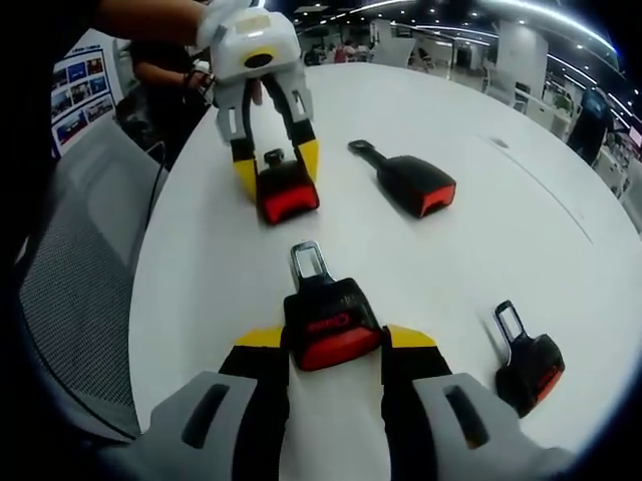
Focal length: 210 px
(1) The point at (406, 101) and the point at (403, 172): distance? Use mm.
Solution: I get 405 mm.
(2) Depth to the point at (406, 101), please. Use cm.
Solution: Depth: 43.5 cm.
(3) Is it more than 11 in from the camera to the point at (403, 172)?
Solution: No
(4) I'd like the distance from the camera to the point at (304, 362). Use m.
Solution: 0.096 m or so.
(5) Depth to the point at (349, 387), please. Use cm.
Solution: Approximately 10.2 cm.
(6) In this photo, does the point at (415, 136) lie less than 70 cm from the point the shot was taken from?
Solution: Yes
